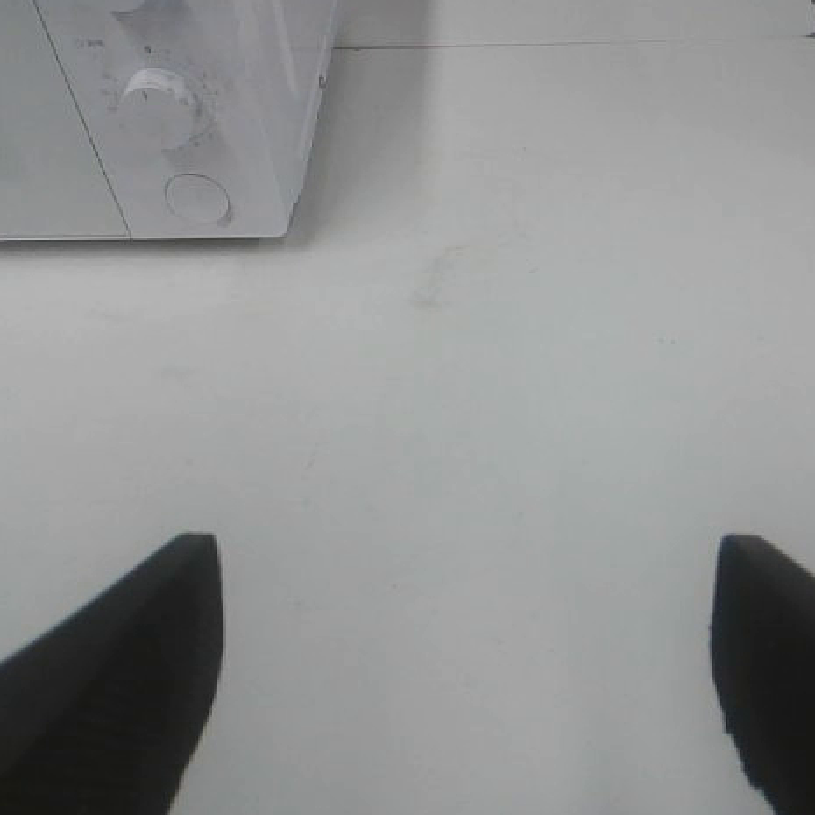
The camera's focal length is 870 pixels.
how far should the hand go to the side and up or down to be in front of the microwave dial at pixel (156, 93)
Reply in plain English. 145 mm left and 43 mm up should do it.
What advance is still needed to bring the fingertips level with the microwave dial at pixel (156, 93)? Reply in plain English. 350 mm forward.
